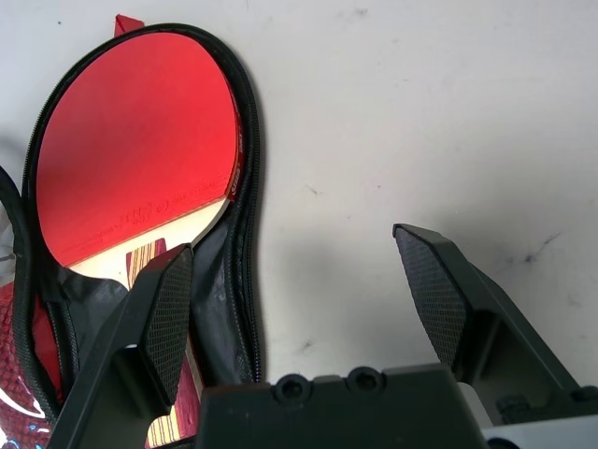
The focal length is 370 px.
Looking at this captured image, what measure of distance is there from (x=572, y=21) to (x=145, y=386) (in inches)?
9.45

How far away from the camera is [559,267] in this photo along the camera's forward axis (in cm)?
16.3

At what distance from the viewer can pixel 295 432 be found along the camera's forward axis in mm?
56

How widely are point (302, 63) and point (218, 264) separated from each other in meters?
0.129

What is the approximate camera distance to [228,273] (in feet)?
0.647

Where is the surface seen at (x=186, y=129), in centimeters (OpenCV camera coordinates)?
(-6.5, -5.7, 22.3)

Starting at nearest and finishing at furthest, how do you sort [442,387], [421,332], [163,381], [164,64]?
1. [442,387]
2. [163,381]
3. [421,332]
4. [164,64]

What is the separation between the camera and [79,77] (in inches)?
10.54

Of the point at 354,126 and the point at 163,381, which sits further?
the point at 354,126

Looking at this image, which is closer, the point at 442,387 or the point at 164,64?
the point at 442,387

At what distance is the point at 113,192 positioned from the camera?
0.746 ft

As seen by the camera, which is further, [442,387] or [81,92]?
[81,92]

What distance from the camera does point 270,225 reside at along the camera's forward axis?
20.6 centimetres

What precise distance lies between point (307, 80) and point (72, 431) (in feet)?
0.658

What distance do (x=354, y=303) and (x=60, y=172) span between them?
0.211 metres

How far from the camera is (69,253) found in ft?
0.735

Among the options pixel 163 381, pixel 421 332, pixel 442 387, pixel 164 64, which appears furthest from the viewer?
pixel 164 64

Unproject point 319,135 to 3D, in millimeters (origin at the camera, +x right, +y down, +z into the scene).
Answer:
(15, -51, 209)

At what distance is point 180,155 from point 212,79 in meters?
0.052

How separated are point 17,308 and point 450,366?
9.27 inches

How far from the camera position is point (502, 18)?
0.623ft

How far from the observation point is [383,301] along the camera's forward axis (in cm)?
18.0

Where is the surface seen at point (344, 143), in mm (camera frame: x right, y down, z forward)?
(28, -45, 203)
